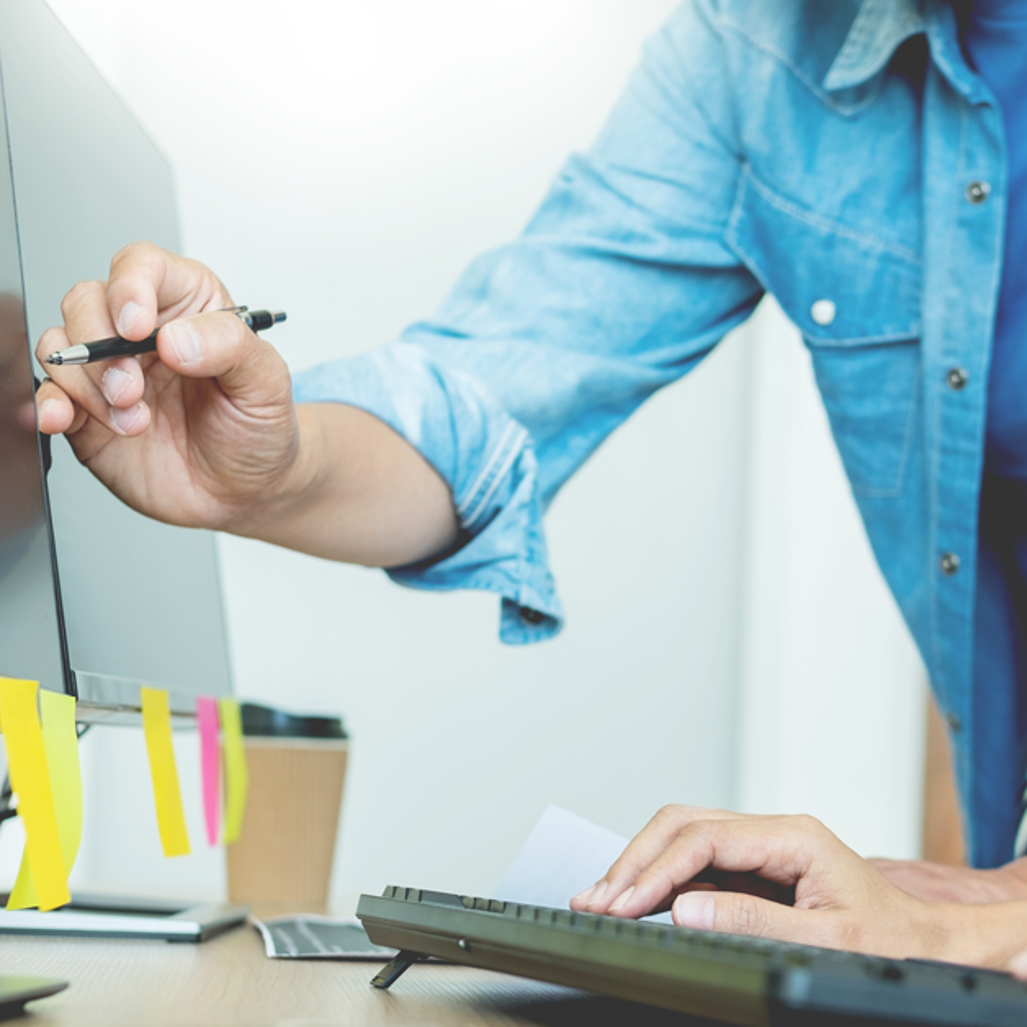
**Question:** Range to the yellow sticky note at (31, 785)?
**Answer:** The range from the camera to the yellow sticky note at (31, 785) is 0.80 metres.

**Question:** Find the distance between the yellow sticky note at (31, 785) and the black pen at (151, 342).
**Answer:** Taking depth into account, the yellow sticky note at (31, 785) and the black pen at (151, 342) are 0.27 metres apart.

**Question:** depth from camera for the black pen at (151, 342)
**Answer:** From the viewpoint of this photo, the black pen at (151, 342) is 0.96 metres away.

